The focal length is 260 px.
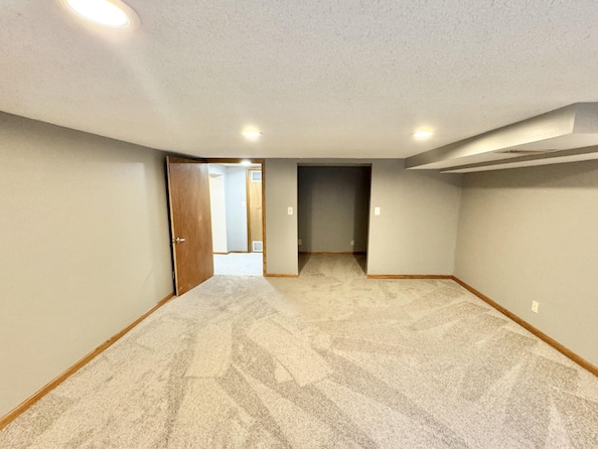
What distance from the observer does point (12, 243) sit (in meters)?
1.75

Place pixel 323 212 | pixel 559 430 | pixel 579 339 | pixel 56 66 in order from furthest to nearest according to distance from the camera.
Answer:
pixel 323 212 > pixel 579 339 > pixel 559 430 > pixel 56 66

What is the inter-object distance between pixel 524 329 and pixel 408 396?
1838 millimetres

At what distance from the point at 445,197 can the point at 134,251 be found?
14.4ft

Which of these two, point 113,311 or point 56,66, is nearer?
point 56,66

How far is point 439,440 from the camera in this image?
5.04ft

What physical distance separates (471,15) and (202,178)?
398 cm

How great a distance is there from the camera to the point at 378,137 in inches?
92.5

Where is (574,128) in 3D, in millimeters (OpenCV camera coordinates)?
(1439, -501, 1340)

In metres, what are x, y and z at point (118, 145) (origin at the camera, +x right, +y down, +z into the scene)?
(-1.82, -0.79, 2.68)

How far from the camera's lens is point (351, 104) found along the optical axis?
56.7 inches

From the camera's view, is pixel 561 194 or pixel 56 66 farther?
pixel 561 194

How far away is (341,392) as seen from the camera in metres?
1.91

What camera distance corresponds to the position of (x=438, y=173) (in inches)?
159

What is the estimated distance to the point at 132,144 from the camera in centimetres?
289

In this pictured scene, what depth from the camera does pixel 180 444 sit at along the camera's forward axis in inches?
60.6

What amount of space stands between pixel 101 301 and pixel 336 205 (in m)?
4.45

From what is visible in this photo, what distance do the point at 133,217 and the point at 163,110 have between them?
179 cm

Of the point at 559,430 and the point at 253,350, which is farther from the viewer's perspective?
the point at 253,350

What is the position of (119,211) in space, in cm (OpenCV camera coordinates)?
(-184, -13, 272)

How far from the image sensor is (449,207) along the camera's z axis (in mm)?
4116

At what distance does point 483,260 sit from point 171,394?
388 centimetres

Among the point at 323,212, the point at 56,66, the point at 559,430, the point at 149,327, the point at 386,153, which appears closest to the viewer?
the point at 56,66
